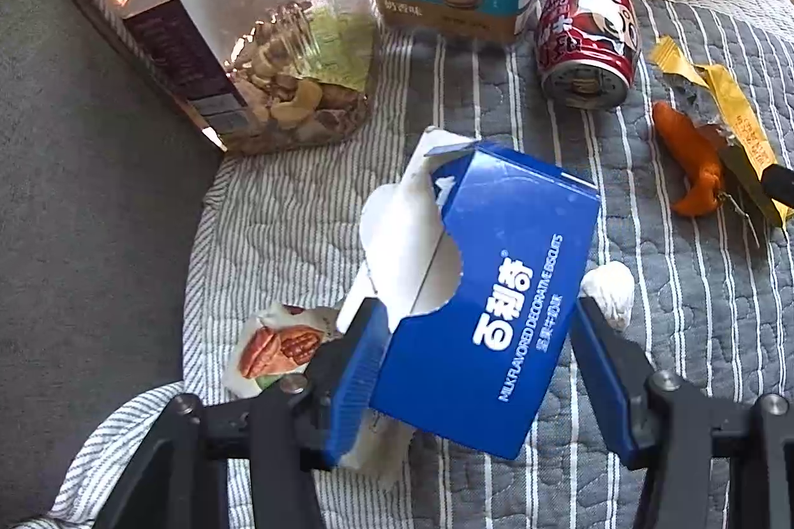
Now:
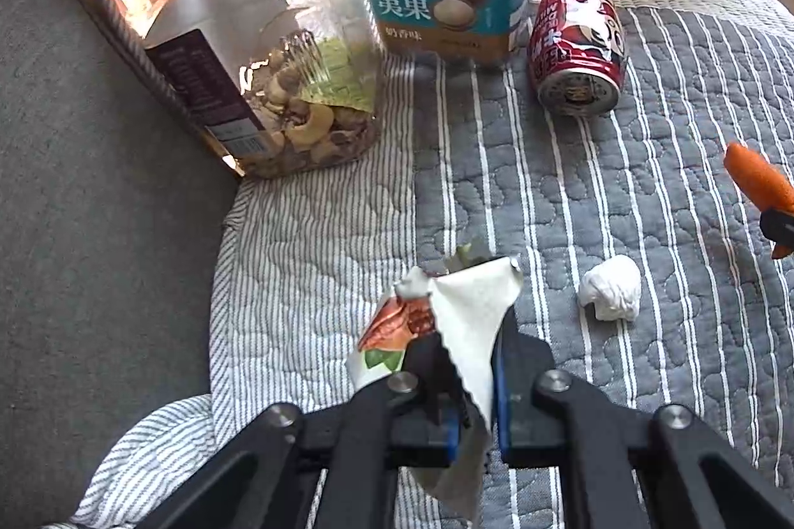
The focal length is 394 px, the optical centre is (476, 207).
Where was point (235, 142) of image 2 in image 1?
[217, 117]
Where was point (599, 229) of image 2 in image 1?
[595, 231]
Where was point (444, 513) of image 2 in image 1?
[416, 513]
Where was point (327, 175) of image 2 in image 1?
[313, 155]
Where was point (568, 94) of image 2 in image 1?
[574, 85]
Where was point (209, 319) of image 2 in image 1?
[183, 303]
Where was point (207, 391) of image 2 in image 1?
[180, 379]
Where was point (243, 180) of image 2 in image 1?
[225, 155]
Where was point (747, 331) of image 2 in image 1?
[737, 347]
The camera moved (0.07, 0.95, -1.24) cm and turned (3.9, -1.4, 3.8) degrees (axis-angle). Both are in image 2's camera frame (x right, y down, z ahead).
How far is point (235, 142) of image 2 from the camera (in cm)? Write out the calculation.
Same point in image 1: (217, 117)
Lens distortion: too large to triangulate
Depth by eye ≈ 17.9 cm
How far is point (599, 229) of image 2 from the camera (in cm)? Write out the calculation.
Same point in image 1: (595, 231)
Lens distortion: small
Without the rotation = (595, 231) rotated by (-3.9, 1.4, -3.8) degrees = (609, 250)
Shift in y = 250 - 229 = 21 px
Pixels from centre = 250 - 207 = 43 px
Depth = (focal length × move down - pixels from centre × move ahead) / shift = (394 × 0.95 - 43 × (-1.24)) / 21 = (374.3 - (-53.32)) / 21 = 427.62 / 21 = 20.4 cm
